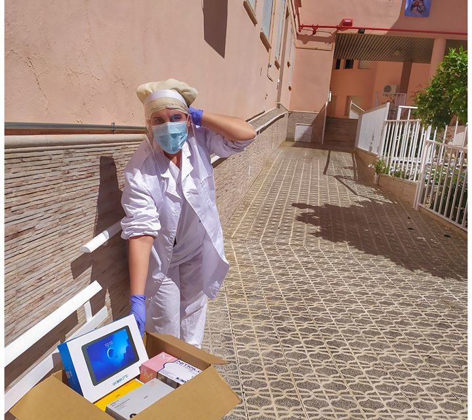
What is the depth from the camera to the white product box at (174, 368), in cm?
154.9
